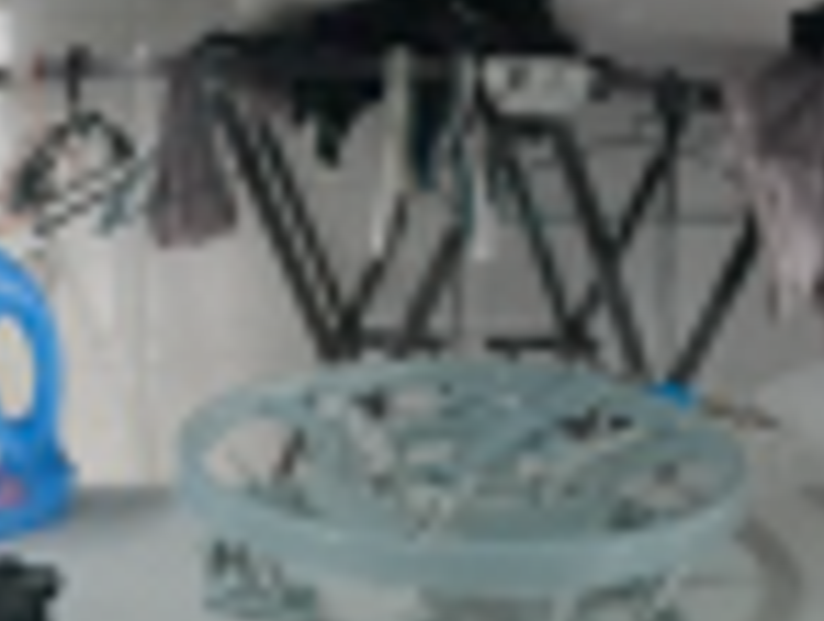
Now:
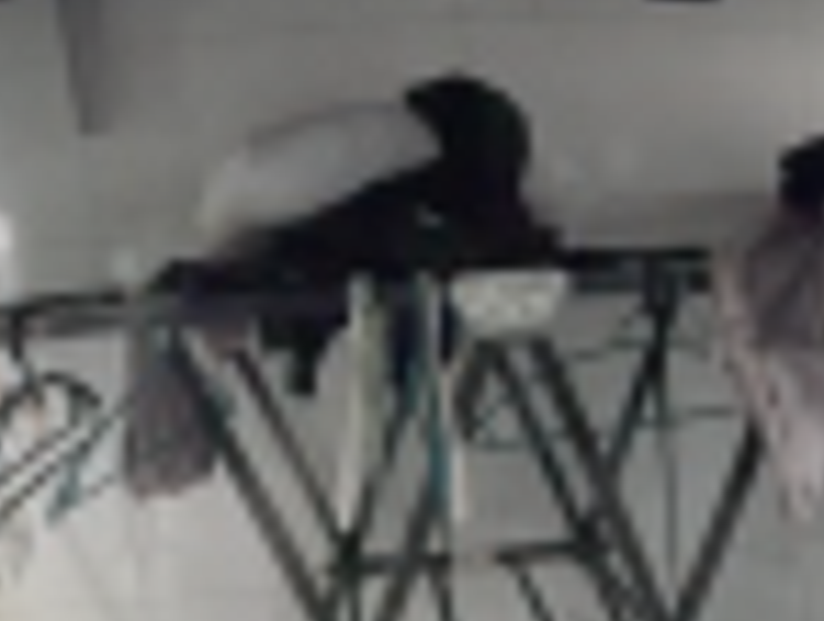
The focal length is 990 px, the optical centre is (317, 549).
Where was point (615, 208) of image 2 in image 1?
[628, 40]
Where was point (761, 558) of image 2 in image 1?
[737, 382]
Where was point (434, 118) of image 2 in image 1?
out of view
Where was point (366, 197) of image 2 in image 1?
out of view
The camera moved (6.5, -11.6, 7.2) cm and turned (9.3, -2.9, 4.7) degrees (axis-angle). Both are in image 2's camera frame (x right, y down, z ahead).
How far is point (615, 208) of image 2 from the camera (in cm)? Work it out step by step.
Match in image 1: (628, 40)
Lens distortion: too large to triangulate
Estimated depth ≈ 148.5 cm
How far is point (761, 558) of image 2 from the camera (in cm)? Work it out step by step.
Match in image 1: (737, 382)
Lens distortion: too large to triangulate
Estimated depth ≈ 163.2 cm
